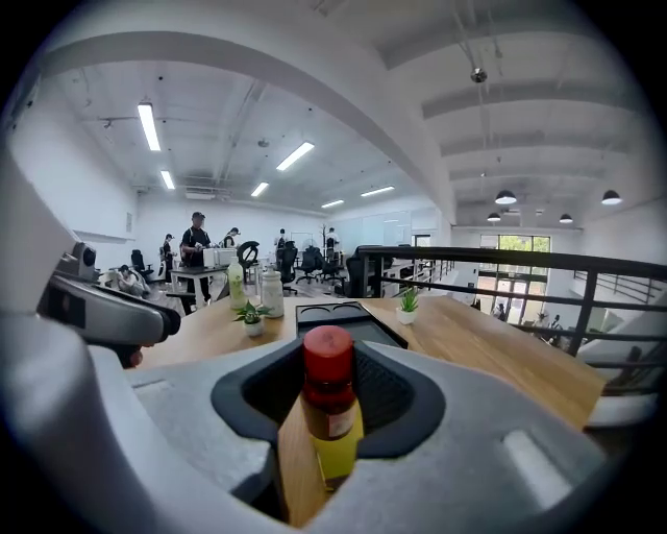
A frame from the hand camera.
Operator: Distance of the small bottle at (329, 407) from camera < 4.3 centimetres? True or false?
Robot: False.
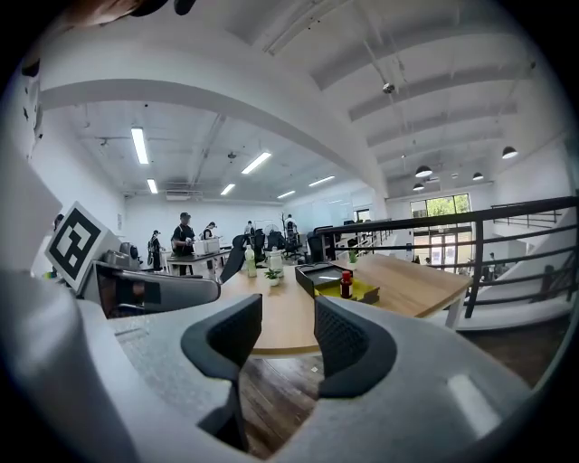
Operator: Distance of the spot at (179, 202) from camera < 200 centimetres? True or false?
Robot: False.
